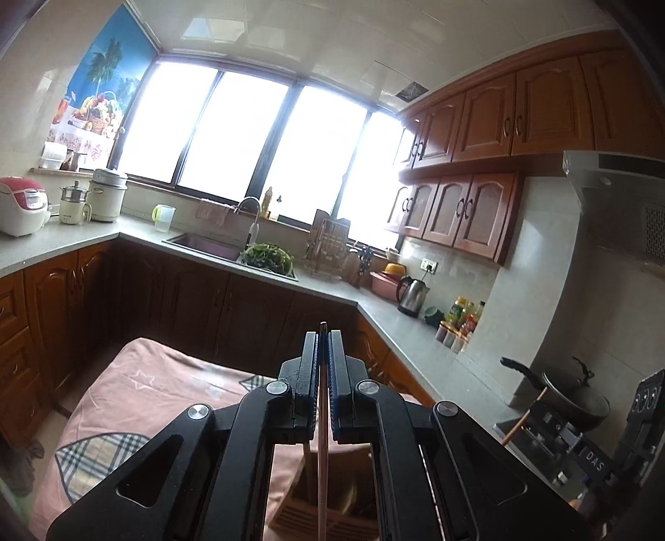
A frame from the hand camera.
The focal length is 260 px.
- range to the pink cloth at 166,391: 40.9 centimeters
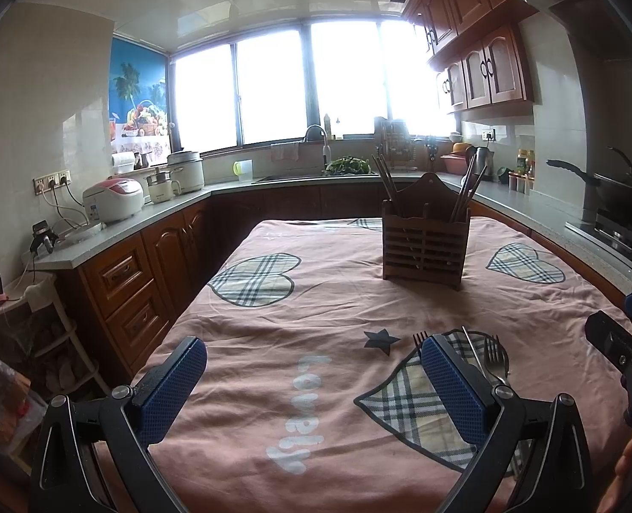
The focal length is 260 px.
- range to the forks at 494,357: 24.8 centimeters
